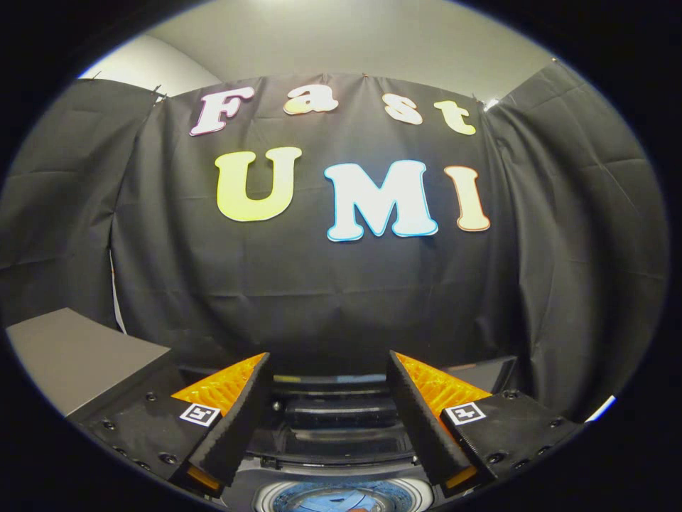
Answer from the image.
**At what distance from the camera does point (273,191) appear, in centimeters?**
It's 73 centimeters away.

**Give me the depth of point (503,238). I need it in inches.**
It's about 29 inches away.

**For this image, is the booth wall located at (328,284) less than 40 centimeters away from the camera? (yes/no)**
No.

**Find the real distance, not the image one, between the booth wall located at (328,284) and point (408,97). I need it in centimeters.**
The distance is about 101 centimeters.

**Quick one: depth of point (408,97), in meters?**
About 0.80 meters from the camera.

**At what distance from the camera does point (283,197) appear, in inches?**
Maybe 29 inches.

